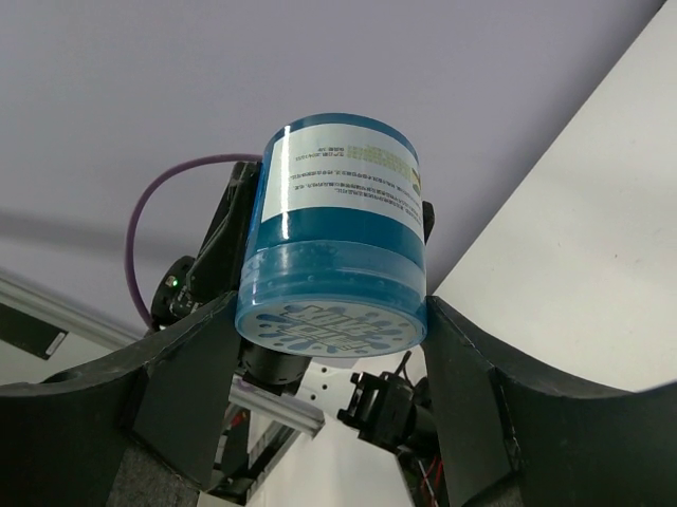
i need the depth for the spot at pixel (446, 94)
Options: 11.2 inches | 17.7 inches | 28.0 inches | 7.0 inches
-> 28.0 inches
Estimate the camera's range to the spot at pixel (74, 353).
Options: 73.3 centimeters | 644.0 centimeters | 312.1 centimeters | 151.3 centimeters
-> 73.3 centimeters
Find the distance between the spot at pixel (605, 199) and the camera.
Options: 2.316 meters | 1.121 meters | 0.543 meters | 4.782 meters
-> 0.543 meters
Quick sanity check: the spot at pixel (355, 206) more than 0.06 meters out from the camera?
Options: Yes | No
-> Yes
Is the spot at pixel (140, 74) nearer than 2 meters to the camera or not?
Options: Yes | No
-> Yes
